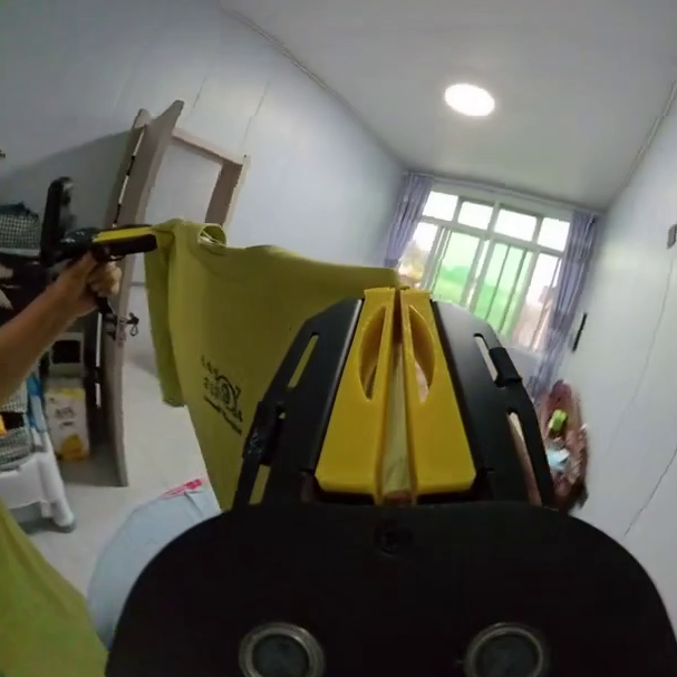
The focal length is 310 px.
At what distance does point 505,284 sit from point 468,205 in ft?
4.584

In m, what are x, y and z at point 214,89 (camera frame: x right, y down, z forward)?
(-1.339, -2.325, 2.333)

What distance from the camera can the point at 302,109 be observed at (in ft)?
10.032

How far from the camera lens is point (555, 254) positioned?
3.494m

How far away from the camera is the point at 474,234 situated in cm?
416.2

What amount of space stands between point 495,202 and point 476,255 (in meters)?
0.911

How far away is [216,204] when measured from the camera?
9.741 ft

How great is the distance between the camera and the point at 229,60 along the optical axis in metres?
2.248

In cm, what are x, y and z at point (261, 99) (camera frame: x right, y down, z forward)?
(-94.5, -247.7, 269.2)

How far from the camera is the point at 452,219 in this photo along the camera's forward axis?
4.362 metres

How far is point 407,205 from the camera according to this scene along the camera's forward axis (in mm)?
4713

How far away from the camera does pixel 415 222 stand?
4.643 m

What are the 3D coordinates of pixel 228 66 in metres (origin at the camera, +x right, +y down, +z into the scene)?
(-1.253, -2.598, 2.276)

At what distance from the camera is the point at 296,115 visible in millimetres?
3040
